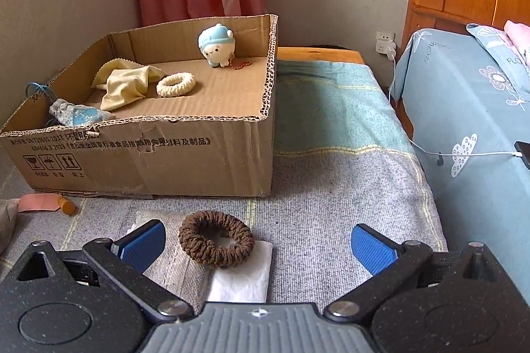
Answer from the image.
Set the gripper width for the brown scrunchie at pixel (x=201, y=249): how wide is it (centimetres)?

4.7 centimetres

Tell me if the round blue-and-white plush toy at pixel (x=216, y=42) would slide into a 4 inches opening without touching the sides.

yes

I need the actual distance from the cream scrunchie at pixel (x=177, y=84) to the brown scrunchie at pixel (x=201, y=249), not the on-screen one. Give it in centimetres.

22.7 centimetres

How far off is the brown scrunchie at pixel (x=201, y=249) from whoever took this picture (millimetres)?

166 millimetres

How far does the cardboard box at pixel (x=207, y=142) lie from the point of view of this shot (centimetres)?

18.3 centimetres

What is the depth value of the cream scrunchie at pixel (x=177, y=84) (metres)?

0.330 metres

